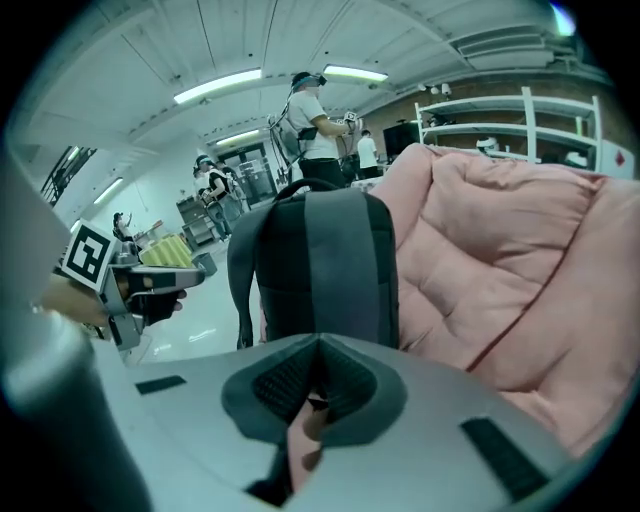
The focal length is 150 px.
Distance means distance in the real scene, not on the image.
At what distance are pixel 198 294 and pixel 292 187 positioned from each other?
6.398 ft

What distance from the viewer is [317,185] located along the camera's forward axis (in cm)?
26.4

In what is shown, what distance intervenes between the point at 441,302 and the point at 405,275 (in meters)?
0.117

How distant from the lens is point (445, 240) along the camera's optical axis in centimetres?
28.9

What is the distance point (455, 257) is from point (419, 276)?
0.097 m

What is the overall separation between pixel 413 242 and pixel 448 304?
7.01 inches

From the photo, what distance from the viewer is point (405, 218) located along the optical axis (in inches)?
14.52

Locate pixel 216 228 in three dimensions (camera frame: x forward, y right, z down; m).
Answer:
(3.058, -2.396, -0.723)

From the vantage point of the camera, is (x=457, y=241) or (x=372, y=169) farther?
(x=372, y=169)

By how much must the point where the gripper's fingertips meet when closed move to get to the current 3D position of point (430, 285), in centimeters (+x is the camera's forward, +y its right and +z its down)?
(19.5, 26.0, 0.6)

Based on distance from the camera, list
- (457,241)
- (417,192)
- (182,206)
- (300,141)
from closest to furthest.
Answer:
(457,241), (417,192), (300,141), (182,206)

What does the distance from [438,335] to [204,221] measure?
14.146 feet

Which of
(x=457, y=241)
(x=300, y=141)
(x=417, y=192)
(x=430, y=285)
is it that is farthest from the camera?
(x=300, y=141)

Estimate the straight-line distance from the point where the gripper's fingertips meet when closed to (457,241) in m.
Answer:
0.348

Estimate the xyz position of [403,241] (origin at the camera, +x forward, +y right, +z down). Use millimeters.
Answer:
(390, 231, -51)

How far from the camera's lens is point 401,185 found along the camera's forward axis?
364 millimetres

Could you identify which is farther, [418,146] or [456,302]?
[418,146]

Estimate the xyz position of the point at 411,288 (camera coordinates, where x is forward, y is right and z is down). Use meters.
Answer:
(0.344, 0.228, 0.072)

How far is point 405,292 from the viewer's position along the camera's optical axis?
34.7 cm

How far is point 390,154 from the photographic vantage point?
328.3cm

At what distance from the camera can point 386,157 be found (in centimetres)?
345.5

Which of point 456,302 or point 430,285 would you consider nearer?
point 456,302

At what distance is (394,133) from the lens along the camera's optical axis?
2837 mm

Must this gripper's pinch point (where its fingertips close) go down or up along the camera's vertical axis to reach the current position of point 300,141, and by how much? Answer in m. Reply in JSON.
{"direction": "up", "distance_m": 0.883}

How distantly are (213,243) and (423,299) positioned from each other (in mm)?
4084

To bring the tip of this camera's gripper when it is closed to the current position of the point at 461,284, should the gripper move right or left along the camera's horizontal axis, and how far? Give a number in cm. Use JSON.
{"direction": "right", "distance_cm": 28.2}

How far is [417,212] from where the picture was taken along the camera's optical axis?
358 millimetres
